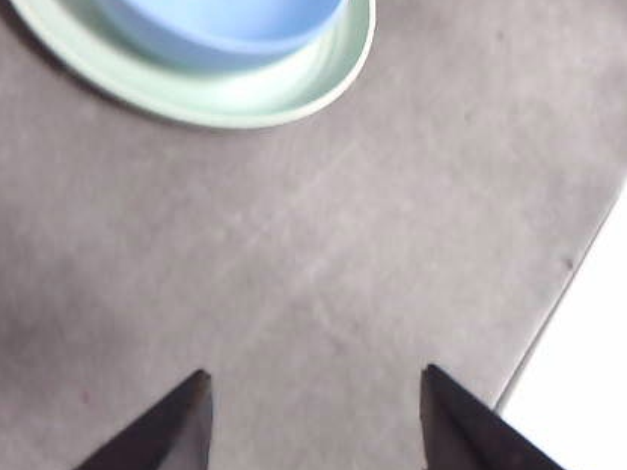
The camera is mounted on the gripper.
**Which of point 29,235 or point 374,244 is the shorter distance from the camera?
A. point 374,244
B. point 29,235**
B.

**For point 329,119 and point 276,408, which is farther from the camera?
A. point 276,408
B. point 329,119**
B.

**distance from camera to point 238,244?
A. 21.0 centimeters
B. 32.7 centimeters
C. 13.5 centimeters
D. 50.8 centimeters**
B.

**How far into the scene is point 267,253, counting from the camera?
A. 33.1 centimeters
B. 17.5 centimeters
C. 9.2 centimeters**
A.

